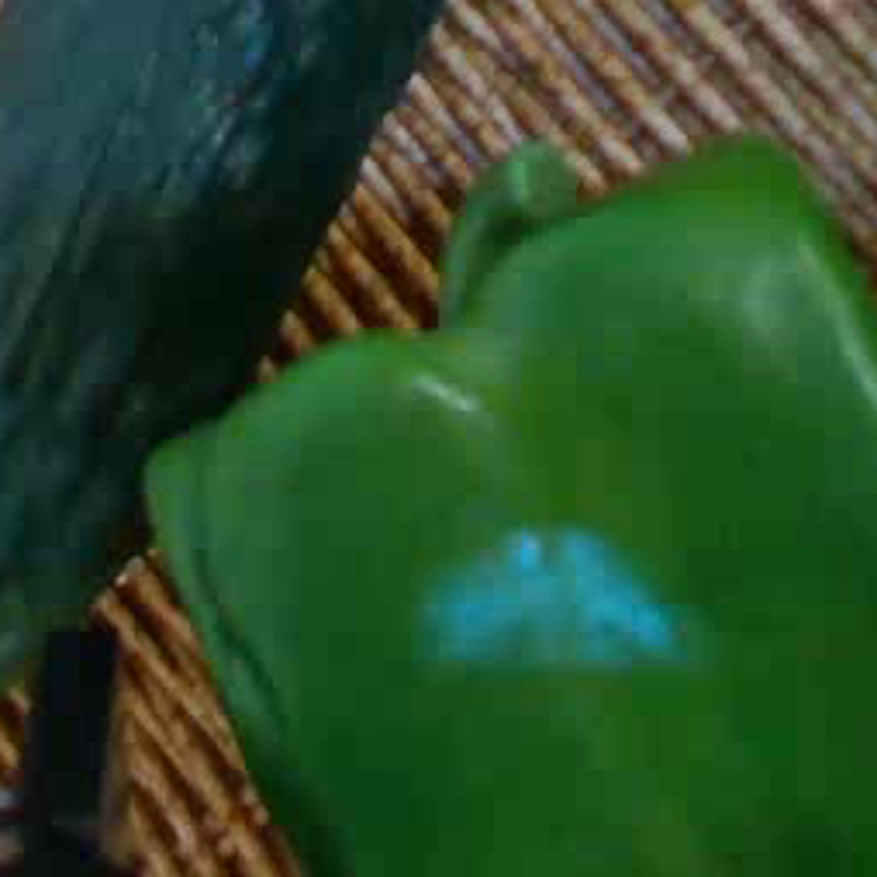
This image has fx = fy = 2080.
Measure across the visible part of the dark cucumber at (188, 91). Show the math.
Actual span ≈ 3.8 cm
Edges: (3, 7), (355, 168)
Span in pixels = √((355 - 3)² + (168 - 7)²) = 387 px
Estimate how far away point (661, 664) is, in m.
0.161
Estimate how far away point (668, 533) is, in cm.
16.2
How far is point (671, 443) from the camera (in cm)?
16.2
